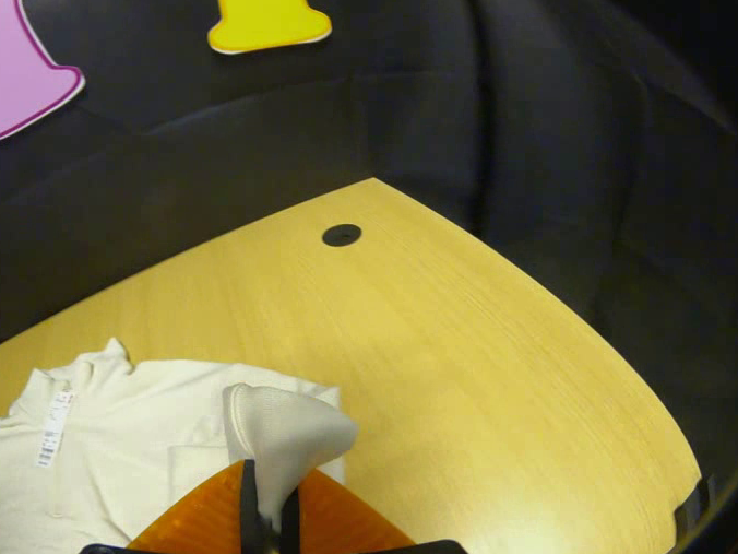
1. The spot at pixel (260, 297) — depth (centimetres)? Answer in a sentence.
In camera coordinates, the spot at pixel (260, 297) has a depth of 38.6 centimetres.
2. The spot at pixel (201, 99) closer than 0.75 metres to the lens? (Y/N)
Y.
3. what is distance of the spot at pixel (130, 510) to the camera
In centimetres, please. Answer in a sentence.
Relative to the camera, the spot at pixel (130, 510) sits at a depth of 17.0 centimetres.
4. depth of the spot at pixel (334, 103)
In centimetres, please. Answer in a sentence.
The spot at pixel (334, 103) has a depth from the camera of 45.7 centimetres.
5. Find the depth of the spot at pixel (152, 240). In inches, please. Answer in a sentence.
The spot at pixel (152, 240) has a depth from the camera of 17.2 inches.
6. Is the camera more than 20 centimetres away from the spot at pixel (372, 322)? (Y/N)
Y.
